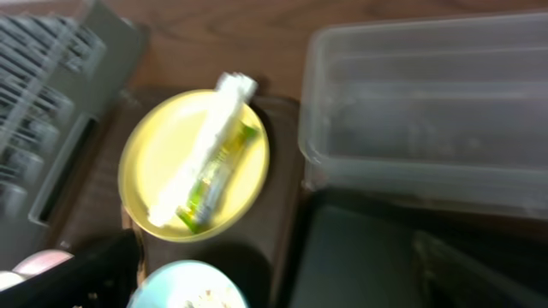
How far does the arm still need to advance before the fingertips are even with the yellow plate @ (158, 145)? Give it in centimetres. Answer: 26.3 centimetres.
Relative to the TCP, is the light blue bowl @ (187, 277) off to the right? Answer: Nope.
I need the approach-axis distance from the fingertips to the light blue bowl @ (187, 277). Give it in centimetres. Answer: 12.5 centimetres.
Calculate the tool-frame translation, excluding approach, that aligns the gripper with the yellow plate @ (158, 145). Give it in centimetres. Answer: Left by 15.0 centimetres, down by 7.2 centimetres.
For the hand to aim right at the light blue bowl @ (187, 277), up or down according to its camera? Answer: Down.
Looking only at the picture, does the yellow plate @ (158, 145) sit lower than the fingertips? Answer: Nope.
